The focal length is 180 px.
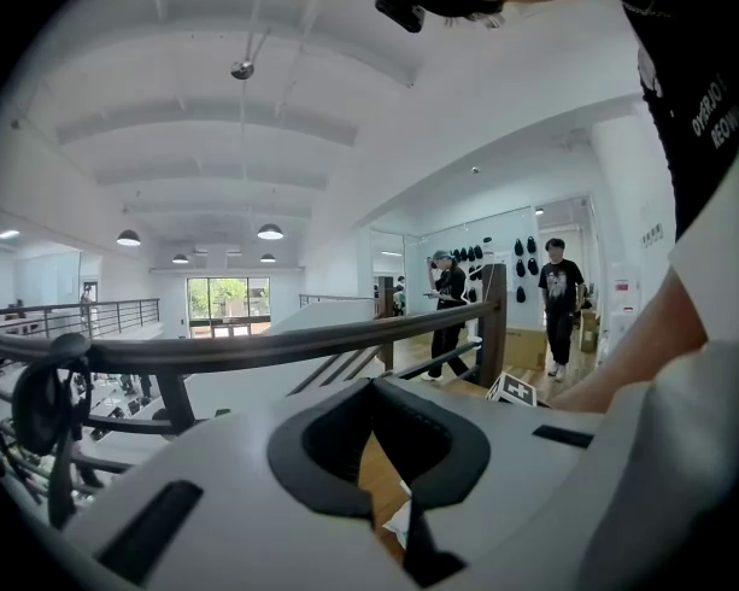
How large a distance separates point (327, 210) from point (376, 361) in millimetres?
3165

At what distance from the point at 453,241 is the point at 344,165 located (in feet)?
8.255

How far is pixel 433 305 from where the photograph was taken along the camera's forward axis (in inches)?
148.13

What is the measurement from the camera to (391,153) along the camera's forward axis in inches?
70.51

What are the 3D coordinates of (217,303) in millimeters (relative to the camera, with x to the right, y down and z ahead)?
(-4558, 263, 4541)

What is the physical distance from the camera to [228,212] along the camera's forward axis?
3604 millimetres

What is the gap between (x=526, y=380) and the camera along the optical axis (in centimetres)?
169.7

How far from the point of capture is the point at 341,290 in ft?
12.038

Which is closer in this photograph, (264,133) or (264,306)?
(264,133)

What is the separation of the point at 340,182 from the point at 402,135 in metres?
1.711

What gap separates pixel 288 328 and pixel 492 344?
5.862 ft

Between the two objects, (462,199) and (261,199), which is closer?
(462,199)

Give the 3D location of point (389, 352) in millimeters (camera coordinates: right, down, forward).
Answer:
(261, 734, 2266)

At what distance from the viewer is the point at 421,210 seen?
3829 mm

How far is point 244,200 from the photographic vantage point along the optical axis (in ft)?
11.983

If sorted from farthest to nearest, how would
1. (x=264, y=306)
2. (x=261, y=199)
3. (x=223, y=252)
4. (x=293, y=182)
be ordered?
(x=264, y=306)
(x=223, y=252)
(x=261, y=199)
(x=293, y=182)

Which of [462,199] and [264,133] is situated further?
[462,199]

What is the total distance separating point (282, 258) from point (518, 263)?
19.136ft

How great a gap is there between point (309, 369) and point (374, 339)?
1.582 m

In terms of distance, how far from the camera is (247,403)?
1.524 m

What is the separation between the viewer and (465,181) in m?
2.803

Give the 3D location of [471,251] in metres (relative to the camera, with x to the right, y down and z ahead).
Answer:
(1.834, -0.782, 2.957)

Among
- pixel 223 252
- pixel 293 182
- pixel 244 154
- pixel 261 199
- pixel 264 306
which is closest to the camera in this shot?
pixel 244 154
